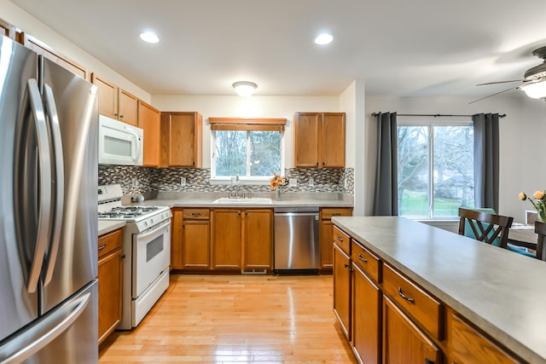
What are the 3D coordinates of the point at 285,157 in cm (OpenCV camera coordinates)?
(19, -38, 381)

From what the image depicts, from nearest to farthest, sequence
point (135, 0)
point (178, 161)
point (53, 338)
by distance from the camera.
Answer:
point (53, 338)
point (135, 0)
point (178, 161)

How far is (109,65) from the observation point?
2734mm

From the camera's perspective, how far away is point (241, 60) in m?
2.61

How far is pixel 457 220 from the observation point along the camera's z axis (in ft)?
12.5

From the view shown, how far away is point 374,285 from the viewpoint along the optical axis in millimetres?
1334

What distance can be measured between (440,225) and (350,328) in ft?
9.91

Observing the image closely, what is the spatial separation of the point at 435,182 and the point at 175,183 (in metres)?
4.07

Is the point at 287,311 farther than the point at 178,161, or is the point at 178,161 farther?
the point at 178,161

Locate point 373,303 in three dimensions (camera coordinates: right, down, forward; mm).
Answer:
(544, 657, 1333)

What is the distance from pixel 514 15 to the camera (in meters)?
1.87

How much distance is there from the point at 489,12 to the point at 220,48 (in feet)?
7.14

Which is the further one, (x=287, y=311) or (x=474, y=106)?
(x=474, y=106)

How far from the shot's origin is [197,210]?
3.14 metres

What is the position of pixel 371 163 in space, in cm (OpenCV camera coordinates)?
(153, -29, 381)

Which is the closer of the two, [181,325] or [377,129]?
[181,325]

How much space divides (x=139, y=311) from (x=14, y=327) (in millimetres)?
1368

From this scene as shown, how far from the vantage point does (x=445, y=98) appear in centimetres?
385

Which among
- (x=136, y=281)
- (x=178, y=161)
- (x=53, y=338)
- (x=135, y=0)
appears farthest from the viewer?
(x=178, y=161)

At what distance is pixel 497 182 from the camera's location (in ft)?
12.0

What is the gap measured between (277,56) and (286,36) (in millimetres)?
387

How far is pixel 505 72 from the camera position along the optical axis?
9.60 ft

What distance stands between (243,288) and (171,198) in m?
1.81
